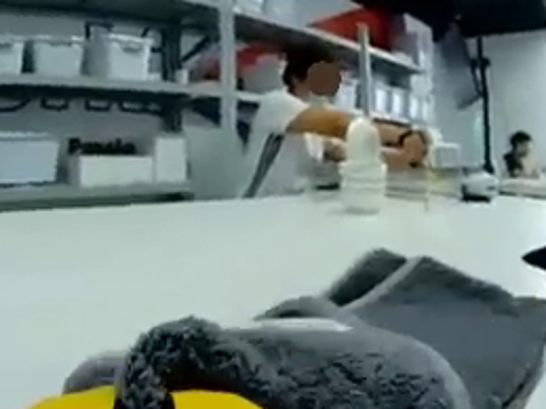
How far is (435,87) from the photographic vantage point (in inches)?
208.02

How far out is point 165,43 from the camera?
3.04m

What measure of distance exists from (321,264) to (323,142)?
1179 mm

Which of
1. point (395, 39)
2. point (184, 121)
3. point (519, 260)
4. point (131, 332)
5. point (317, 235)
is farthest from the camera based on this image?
point (395, 39)

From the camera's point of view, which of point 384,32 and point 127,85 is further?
point 384,32

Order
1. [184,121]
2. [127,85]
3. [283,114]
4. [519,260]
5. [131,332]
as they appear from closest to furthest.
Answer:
[131,332], [519,260], [283,114], [127,85], [184,121]

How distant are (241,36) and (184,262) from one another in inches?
117.41

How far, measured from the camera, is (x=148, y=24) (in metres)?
2.92

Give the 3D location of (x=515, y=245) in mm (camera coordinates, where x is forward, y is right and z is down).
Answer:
(727, 450, 74)

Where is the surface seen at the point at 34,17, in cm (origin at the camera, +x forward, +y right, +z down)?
(231.9, -142.0, -118.4)

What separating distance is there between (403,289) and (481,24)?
6541 millimetres

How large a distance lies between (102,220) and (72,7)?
2184 millimetres

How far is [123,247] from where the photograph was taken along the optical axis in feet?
2.04

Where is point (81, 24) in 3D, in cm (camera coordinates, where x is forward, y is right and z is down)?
(255.5, -119.7, -119.3)

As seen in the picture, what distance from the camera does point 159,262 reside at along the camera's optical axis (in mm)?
553

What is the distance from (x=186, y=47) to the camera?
3121 mm

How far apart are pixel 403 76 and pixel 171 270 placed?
15.866 ft

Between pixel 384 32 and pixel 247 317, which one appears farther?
pixel 384 32

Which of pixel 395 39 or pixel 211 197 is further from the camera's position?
pixel 395 39

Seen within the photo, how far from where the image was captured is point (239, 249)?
25.68 inches

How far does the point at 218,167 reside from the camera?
183.7 centimetres

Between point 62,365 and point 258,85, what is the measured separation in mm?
3064

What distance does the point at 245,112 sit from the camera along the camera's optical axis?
126.88 inches
